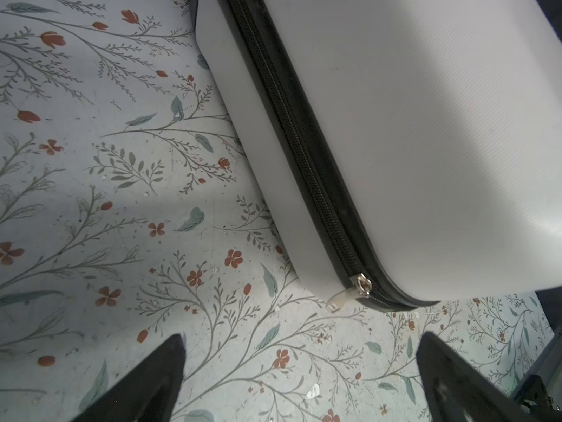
If the camera faces along -z, as in OpenGL, which would have the larger z coordinate, the luggage located at [425, 135] or the zip slider located at [360, 291]?
Answer:
the luggage
Making a collage where they overlap and the real depth order is kept, which of the zip slider located at [360, 291] or the luggage located at [425, 135] goes in front?
Answer:
the luggage
To measure how far the luggage located at [425, 135] is from the gripper, holding the tape's zero end at the luggage located at [425, 135], which way would the tape run as seen from the camera, left or right?
Answer:
left
Suppose a hand presses on the camera-view left side of the zip slider located at [360, 291] and shoves it sideways; will the zip slider located at [360, 291] go away from the gripper or toward the gripper?
Answer:
away from the gripper
